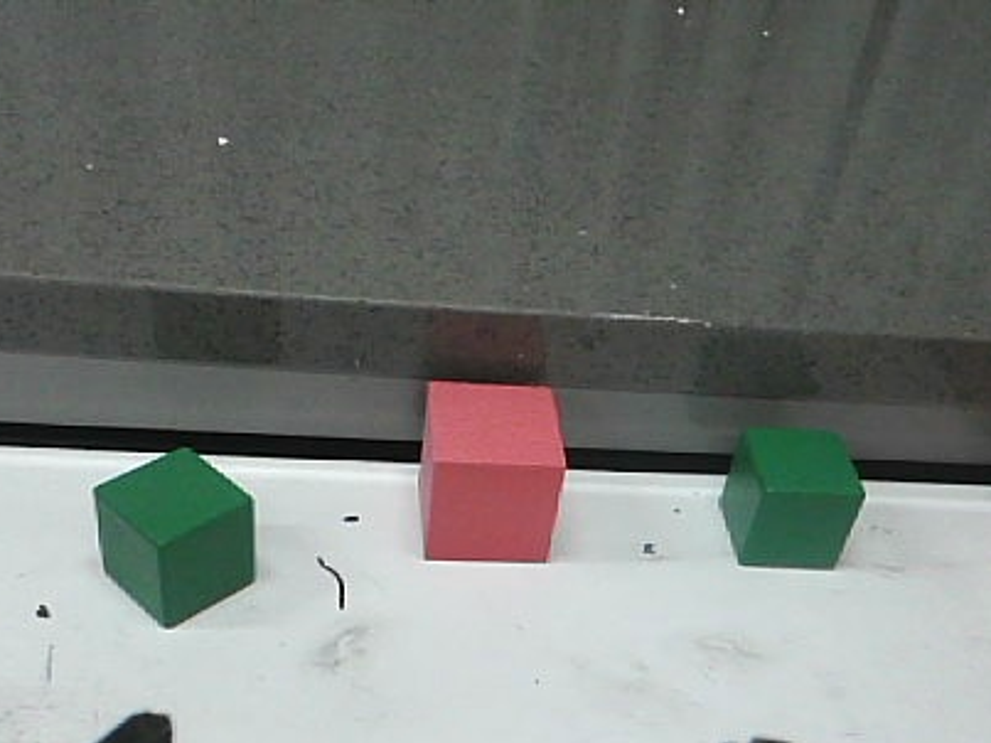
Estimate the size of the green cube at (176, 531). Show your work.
True span ~ 6.5 cm
Edge pixels: (142, 468), (215, 602)
Span in the image = sqrt((215 - 142)**2 + (602 - 468)**2) = 153 px
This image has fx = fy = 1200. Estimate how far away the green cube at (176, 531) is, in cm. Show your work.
Depth = focal length * true span / span in the image = 1200 * 6.5 / 153 = 51.0 cm
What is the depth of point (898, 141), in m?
0.750
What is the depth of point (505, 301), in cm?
56.3
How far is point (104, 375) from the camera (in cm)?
57.6
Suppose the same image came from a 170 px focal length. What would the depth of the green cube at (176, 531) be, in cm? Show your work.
Depth = focal length * true span / span in the image = 170 * 6.5 / 153 = 7.2 cm
